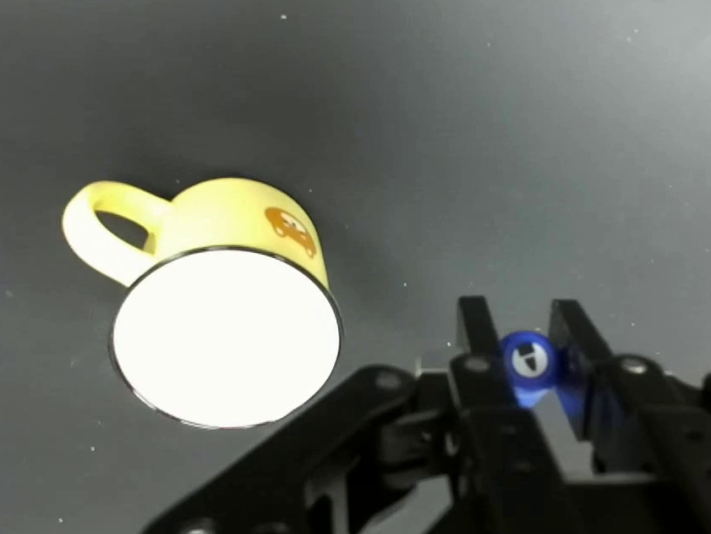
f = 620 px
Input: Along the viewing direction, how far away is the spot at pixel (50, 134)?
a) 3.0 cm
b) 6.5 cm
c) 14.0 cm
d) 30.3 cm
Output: d
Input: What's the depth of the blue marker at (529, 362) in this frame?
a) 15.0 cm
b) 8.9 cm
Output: a
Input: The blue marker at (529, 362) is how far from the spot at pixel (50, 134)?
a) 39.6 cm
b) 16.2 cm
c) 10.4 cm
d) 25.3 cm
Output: d
